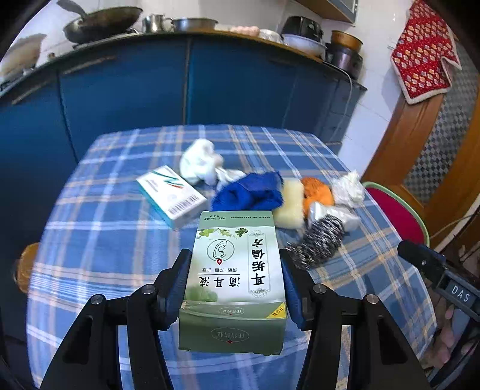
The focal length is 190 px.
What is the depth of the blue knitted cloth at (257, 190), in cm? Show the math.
True size ≈ 6.5 cm
Endpoints: (219, 191), (280, 190)
Size in pixels = sqrt((280 - 219)^2 + (191 - 190)^2) = 61 px
Distance from the camera = focal length * true size / size in pixels = 190 * 6.5 / 61 = 20.2 cm
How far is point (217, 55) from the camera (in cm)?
42.5
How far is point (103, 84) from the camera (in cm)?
31.5
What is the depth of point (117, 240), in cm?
17.4
